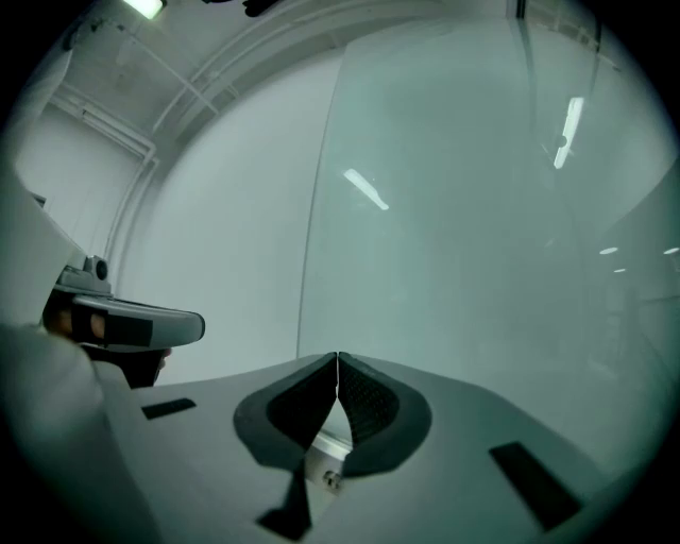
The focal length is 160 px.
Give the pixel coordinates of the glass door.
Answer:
(478, 234)

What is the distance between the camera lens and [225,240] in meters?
0.377

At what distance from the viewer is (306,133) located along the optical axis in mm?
431

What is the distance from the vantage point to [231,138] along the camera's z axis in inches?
17.60

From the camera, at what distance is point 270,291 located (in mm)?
359

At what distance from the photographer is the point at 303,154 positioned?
41.5 centimetres

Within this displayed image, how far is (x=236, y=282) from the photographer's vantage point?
1.186ft

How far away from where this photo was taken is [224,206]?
39.2 centimetres
